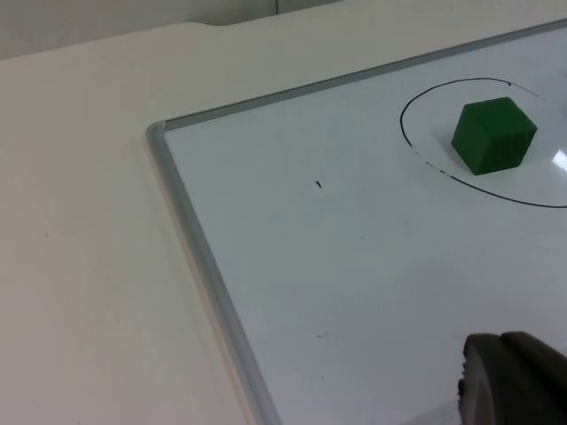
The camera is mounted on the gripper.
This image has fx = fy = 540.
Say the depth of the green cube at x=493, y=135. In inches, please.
About 19.6 in
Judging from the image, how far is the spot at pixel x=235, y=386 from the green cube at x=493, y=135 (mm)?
About 317 mm
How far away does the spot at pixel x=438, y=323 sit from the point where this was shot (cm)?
About 42.6 cm
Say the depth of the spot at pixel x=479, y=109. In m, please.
About 0.518 m
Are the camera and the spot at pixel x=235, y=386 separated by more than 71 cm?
No
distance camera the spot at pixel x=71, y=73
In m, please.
About 0.651 m
